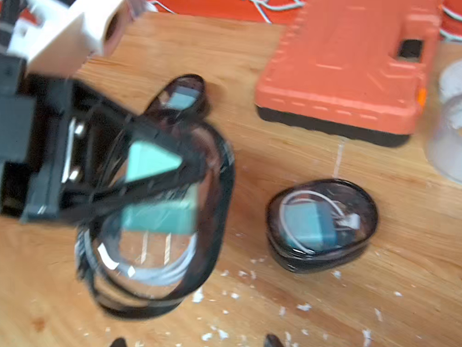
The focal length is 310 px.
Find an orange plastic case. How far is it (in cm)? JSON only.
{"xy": [344, 76], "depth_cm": 37.8}
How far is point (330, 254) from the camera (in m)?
0.28
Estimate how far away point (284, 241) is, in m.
0.29
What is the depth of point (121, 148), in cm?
17.0
